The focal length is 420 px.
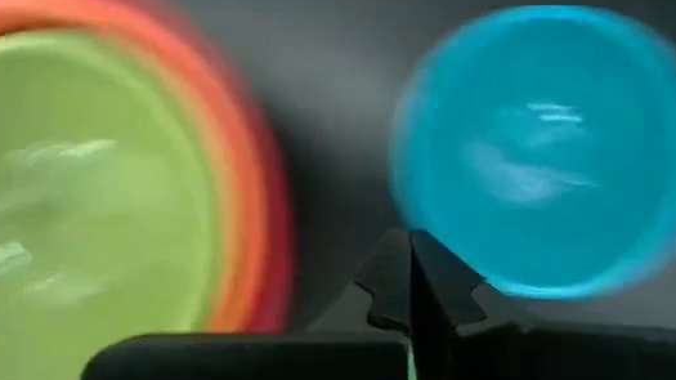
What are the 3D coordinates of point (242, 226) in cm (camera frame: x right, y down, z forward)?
(-4.5, 1.7, 20.0)

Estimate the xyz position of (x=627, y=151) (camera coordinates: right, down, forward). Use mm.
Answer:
(166, -22, 229)

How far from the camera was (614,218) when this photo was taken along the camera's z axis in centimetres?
23.0

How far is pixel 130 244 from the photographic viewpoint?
0.236m

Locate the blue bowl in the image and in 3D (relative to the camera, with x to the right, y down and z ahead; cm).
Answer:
[555, 151], at (13.1, -2.3, 24.4)

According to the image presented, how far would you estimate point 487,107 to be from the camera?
25.0 centimetres

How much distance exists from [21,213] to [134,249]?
78 millimetres

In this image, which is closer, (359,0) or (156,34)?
(156,34)

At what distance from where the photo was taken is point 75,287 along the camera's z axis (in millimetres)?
240

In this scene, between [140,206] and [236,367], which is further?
[140,206]

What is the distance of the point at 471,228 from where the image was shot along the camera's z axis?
0.249 m

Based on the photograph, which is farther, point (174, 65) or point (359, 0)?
point (359, 0)

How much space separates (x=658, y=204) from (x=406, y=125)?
15.2cm

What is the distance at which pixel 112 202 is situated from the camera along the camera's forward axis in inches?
9.54

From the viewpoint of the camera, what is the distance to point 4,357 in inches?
8.81

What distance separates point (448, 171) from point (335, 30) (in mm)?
126

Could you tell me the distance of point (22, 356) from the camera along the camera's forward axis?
22.3 cm

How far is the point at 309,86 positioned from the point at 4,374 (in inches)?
9.07
